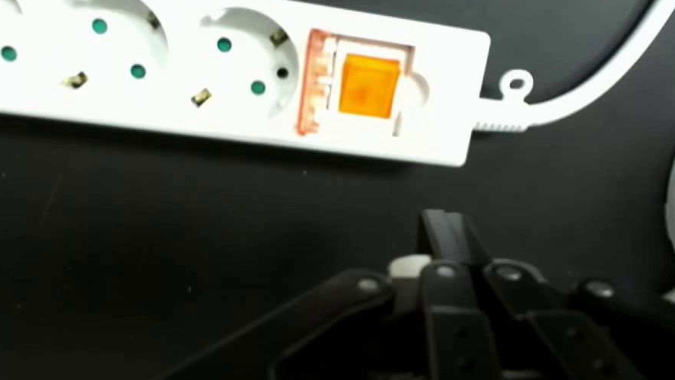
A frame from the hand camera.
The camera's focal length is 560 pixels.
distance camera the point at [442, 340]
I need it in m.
Estimated at 0.096 m.
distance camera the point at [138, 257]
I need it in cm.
Its depth is about 23.9 cm.
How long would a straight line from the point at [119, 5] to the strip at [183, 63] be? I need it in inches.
It's about 1.1 in.
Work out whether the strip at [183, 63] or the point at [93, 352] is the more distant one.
The point at [93, 352], by depth.
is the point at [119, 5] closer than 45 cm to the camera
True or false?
true
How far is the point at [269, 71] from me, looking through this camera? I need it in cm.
Maybe 20.1 cm.
